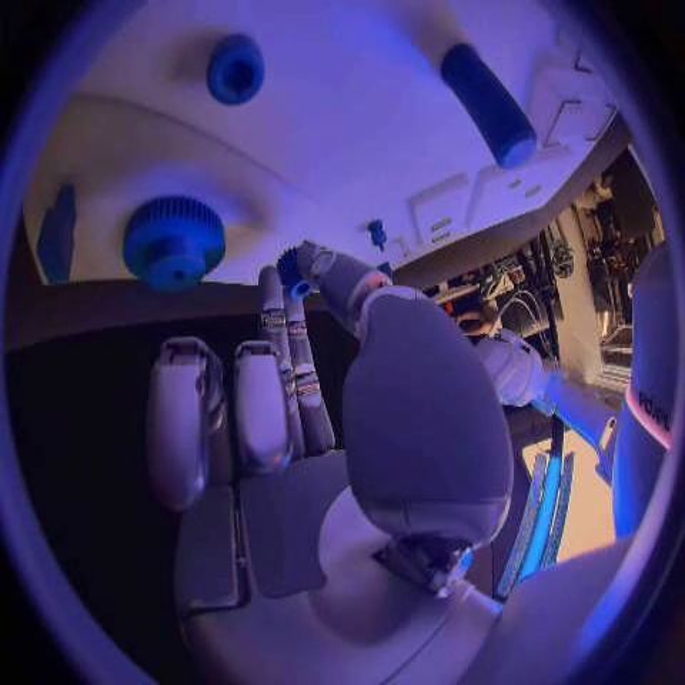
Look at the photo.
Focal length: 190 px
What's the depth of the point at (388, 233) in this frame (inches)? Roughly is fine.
7 inches.
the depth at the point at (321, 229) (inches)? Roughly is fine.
6 inches.
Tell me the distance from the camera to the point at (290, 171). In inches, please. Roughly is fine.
3 inches.
